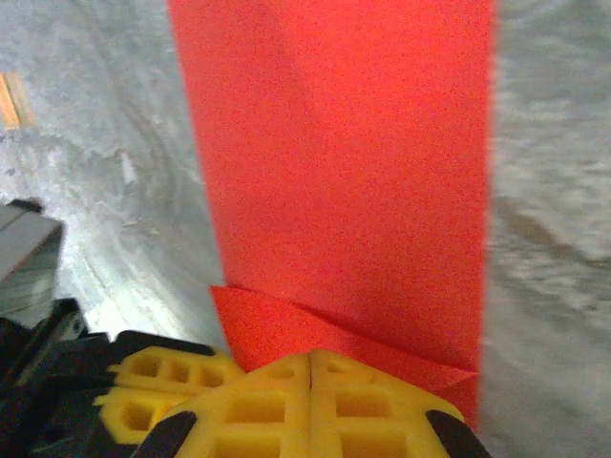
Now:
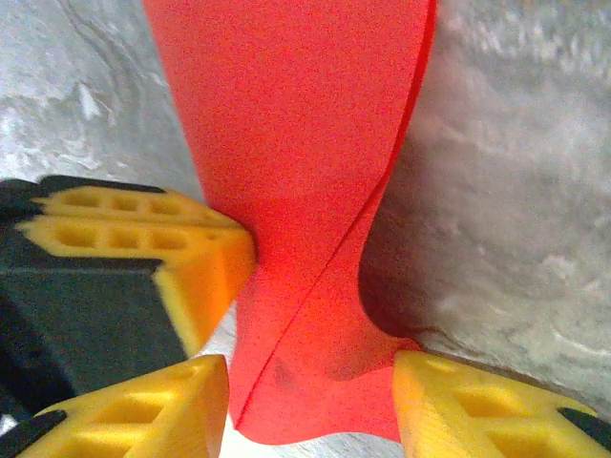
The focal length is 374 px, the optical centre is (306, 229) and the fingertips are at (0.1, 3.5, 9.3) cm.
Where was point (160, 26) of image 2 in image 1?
[203, 133]
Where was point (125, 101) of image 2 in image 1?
[162, 182]
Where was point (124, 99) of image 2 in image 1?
[162, 180]
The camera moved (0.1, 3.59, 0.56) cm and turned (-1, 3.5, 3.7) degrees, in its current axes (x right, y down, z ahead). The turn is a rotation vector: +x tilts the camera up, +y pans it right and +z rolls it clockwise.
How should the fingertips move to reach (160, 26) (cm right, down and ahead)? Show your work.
Match in image 1: (203, 133)
Lens distortion: small
Corrected for the turn = (203, 133) rotated by (1, -3.5, -3.7) degrees = (171, 132)
Shift in y = 132 - 26 = 106 px
Pixels from centre = 132 - 229 = -97 px
Depth = (focal length · move down - pixels from centre · move ahead) / shift = (374 · 3.59 - (-97) · 0.56) / 106 = (1342.66 - (-54.32)) / 106 = 1396.98 / 106 = 13.2 cm
Right of the camera = (x - centre x) · depth / focal length = (160 - 306) · 13.2 / 374 = -5.2 cm
Down from the camera = (y - centre y) · depth / focal length = (26 - 229) · 13.2 / 374 = -7.2 cm
Offset = (right, down, depth) - fingertips = (-5.2, -7.2, 13.2) - (0.1, 3.5, 9.3) = (-5.3, -10.7, 3.9) cm
Would the fingertips close on that exact spot? no
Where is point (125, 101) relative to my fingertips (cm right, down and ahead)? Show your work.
Match in image 1: (162, 182)
Lens distortion: small
Corrected for the turn = (162, 182) rotated by (1, -3.5, -3.7) degrees = (132, 184)
Shift in y = 184 - 101 = 83 px
Pixels from centre = 184 - 229 = -45 px
Depth = (focal length · move down - pixels from centre · move ahead) / shift = (374 · 3.59 - (-45) · 0.56) / 83 = (1342.66 - (-25.2)) / 83 = 1367.86 / 83 = 16.5 cm
Right of the camera = (x - centre x) · depth / focal length = (125 - 306) · 16.5 / 374 = -8.0 cm
Down from the camera = (y - centre y) · depth / focal length = (101 - 229) · 16.5 / 374 = -5.6 cm
Offset = (right, down, depth) - fingertips = (-8.0, -5.6, 16.5) - (0.1, 3.5, 9.3) = (-8.1, -9.1, 7.2) cm
Would the fingertips close on that exact spot? no
